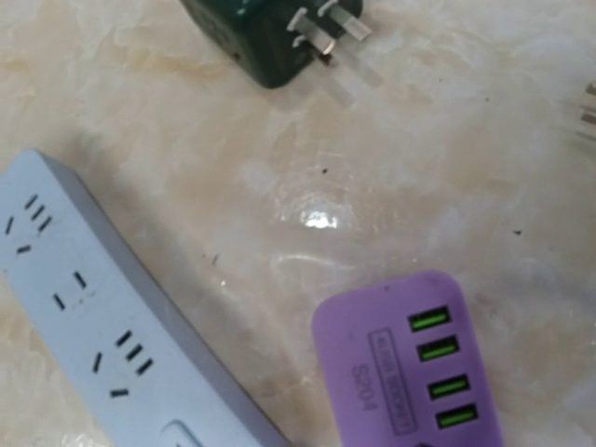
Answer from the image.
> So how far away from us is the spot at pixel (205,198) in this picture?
Close to 0.194 meters.
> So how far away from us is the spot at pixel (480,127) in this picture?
Close to 0.180 meters.
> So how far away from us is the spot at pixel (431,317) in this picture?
Close to 0.141 meters.
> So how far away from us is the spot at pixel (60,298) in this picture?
Close to 0.166 meters.
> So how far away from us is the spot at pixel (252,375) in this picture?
Close to 0.177 meters.
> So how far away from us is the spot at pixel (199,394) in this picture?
Close to 0.152 meters.
